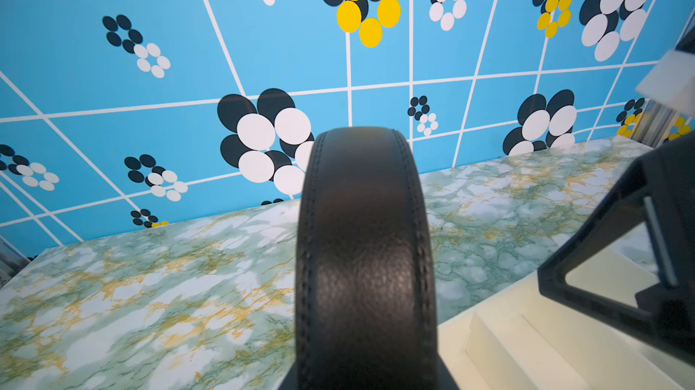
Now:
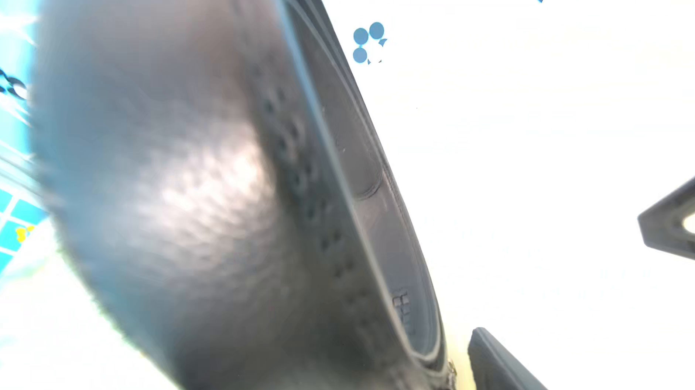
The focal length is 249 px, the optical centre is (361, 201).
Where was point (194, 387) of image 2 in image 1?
on the gripper
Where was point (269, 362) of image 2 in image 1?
moved
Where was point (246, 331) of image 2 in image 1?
moved
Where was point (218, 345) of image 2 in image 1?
moved
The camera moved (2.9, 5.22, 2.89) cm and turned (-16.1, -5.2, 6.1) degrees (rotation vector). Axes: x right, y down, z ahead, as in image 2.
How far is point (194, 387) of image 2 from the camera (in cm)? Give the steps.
In image 1: it moves with the camera, so can't triangulate
Estimated depth ≈ 5.1 cm
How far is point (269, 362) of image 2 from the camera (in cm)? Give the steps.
In image 1: it moved, so can't triangulate
Estimated depth ≈ 5.3 cm
